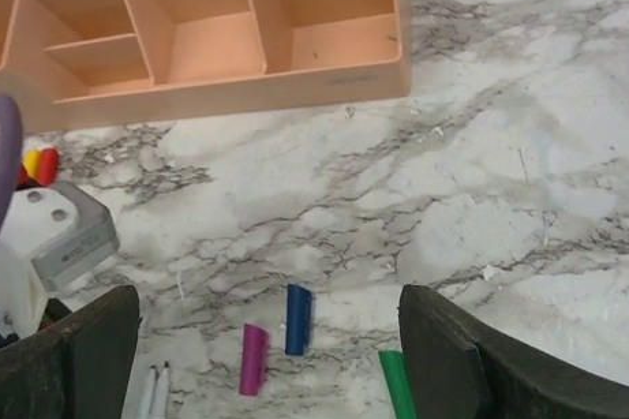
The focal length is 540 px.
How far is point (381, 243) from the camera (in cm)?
31.9
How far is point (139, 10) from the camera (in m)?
0.336
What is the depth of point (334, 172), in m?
0.340
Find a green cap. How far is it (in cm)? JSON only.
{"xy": [392, 360], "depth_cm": 29.2}
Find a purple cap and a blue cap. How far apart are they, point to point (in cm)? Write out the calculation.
Purple cap: pixel (255, 337), depth ≈ 32.0 cm
Blue cap: pixel (298, 320), depth ≈ 31.4 cm
Offset across the image ≈ 2.8 cm
Depth offset = 32.0 - 31.4 = 0.6 cm
Straight-line distance = √(offset across the image² + depth offset²) = √(2.8² + 0.6²) = 2.9 cm
